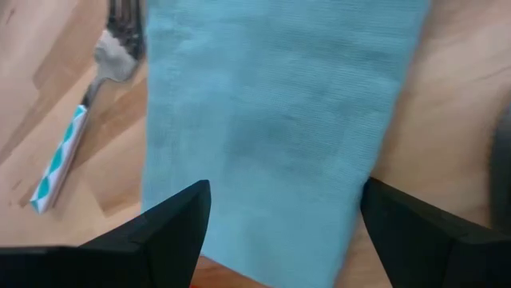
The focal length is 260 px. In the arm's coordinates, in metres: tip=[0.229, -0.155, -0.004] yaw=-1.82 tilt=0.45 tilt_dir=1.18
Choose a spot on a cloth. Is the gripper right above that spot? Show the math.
Cloth: at (277, 72)
Where the gripper would land: (290, 179)
Offset right in the picture: about -0.008 m
Offset up in the picture: about 0.048 m
Picture right, in the arm's axes = (cos(yaw), sin(yaw)) = (cos(-1.82), sin(-1.82)) = (-0.247, -0.969)
Picture up, in the arm's axes = (-sin(yaw), cos(yaw)) = (0.969, -0.247)
Move = offset right * picture right + offset up * picture up = -0.008 * (-0.247, -0.969) + 0.048 * (0.969, -0.247) = (0.048, -0.004) m
Goal = tip + move = (0.229, -0.155) + (0.048, -0.004) = (0.277, -0.159) m
Distance to move = sqrt(0.048^2 + (-0.004)^2) = 0.048 m
Lined up (within 0.02 m)? 0.048 >= 0.02, so no
